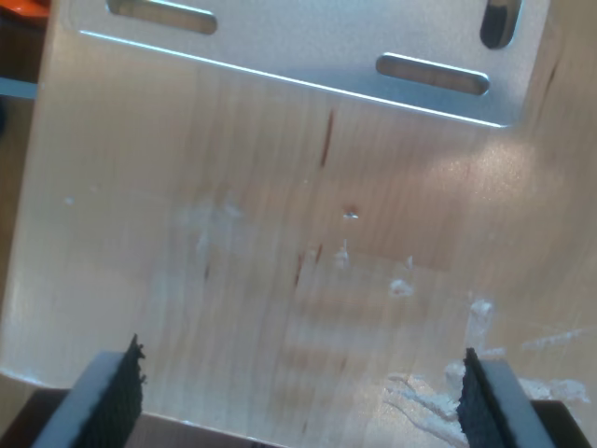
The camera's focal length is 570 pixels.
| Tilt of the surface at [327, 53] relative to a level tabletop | 4° |
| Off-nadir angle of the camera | 10° |
